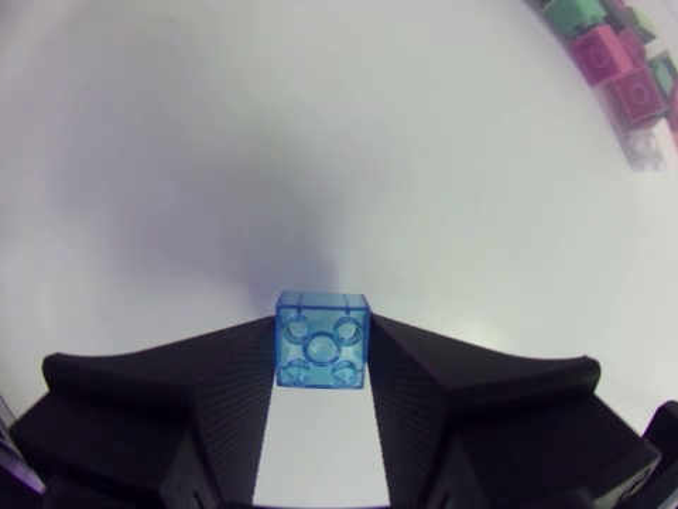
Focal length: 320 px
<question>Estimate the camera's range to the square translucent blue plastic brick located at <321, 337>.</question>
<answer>98 mm.</answer>
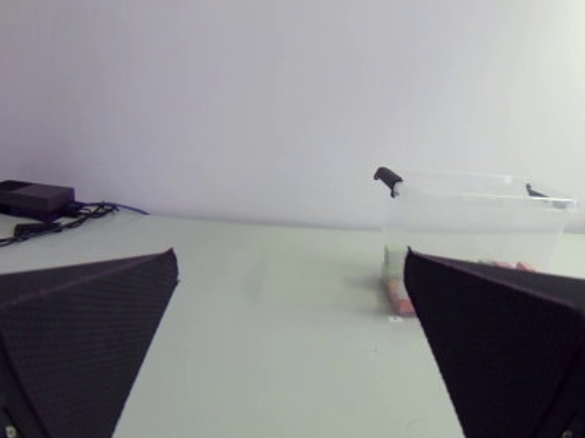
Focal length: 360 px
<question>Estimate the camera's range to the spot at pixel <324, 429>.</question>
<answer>277 mm.</answer>
